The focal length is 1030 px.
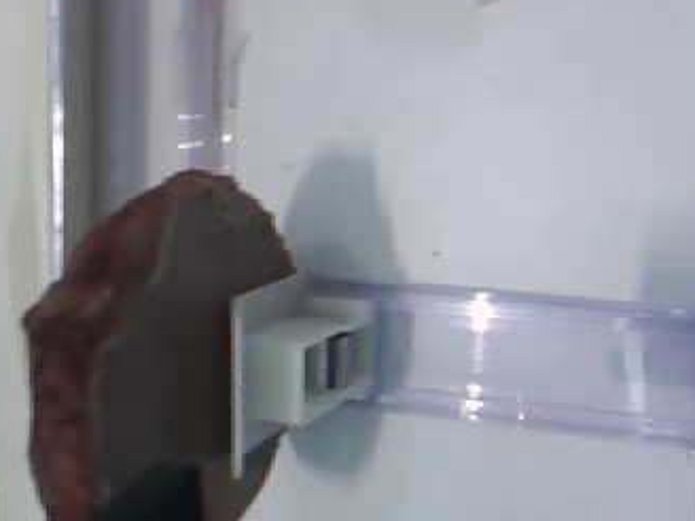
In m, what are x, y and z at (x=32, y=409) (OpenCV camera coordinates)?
(-0.058, 0.028, 0.199)

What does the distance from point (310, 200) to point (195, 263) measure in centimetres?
6.0

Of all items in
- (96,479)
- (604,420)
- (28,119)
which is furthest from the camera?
(28,119)

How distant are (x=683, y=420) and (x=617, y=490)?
0.99 inches

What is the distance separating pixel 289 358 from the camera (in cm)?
23.8

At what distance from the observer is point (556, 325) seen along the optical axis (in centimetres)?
25.4

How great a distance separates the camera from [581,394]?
254 millimetres

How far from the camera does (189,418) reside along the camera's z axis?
227 mm

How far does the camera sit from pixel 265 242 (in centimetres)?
24.9

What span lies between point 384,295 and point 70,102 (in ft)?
0.322

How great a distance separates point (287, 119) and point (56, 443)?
0.113m

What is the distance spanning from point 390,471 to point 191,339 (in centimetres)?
8.1

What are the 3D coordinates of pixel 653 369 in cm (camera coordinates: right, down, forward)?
(7.5, 2.7, 24.6)

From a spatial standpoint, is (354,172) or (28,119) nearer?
(354,172)

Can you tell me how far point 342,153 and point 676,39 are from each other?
0.088 meters

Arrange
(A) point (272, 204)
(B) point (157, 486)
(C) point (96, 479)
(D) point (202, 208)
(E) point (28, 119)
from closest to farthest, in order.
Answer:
1. (B) point (157, 486)
2. (C) point (96, 479)
3. (D) point (202, 208)
4. (A) point (272, 204)
5. (E) point (28, 119)

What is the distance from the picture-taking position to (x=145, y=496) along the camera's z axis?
10.8 centimetres

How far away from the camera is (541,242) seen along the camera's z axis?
0.253 metres

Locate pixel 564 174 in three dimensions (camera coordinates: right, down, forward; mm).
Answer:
(53, -21, 249)

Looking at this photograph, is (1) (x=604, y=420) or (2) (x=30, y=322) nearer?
(2) (x=30, y=322)

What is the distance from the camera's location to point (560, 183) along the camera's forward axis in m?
0.250

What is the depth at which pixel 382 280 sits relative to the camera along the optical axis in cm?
27.1

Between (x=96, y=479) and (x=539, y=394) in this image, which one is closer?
(x=96, y=479)
